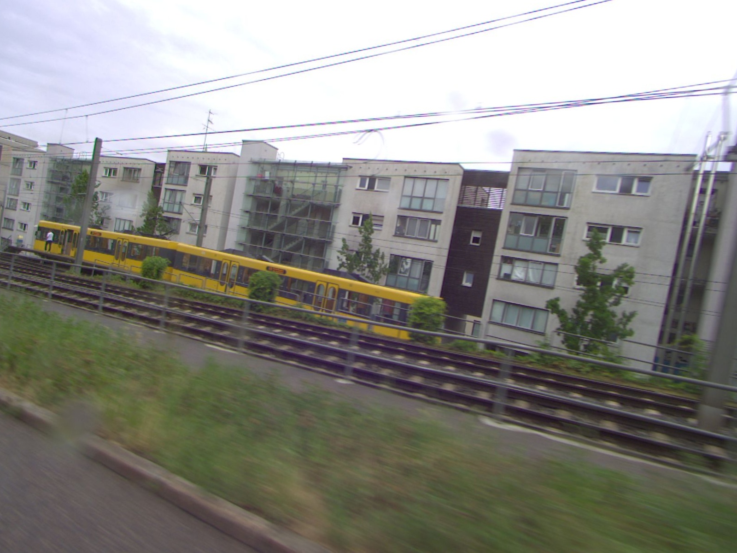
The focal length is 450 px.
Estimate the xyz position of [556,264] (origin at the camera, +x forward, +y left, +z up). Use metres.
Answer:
(27.84, -11.14, 0.68)

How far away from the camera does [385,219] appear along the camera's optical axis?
33186 mm

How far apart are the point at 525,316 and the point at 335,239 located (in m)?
14.8

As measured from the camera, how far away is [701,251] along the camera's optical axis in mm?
26852

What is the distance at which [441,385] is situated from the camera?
8.67 metres

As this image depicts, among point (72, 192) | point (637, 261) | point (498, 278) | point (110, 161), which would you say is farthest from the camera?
point (110, 161)

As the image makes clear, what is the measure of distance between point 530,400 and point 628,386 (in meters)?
4.60

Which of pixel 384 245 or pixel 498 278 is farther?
pixel 384 245

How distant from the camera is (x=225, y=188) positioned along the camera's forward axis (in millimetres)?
41128

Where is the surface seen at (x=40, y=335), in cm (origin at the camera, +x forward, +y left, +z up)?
(507, 382, -66)

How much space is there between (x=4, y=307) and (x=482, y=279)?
27.3 m

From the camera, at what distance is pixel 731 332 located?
7.63 meters

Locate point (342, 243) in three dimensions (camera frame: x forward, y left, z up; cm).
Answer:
(3478, 199, 242)

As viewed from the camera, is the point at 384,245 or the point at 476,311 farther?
the point at 384,245

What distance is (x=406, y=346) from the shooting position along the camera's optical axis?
13.1 meters

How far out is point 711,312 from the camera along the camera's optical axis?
23.6m

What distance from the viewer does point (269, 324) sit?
535 inches

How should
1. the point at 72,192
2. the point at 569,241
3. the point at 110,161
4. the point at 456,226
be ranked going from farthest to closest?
the point at 110,161, the point at 72,192, the point at 456,226, the point at 569,241

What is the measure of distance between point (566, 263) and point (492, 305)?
4.88 metres

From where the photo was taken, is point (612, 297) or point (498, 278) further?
point (498, 278)

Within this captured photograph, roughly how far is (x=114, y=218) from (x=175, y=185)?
10419mm

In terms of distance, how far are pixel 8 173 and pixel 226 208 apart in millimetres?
50259

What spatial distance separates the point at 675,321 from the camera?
25.8 m
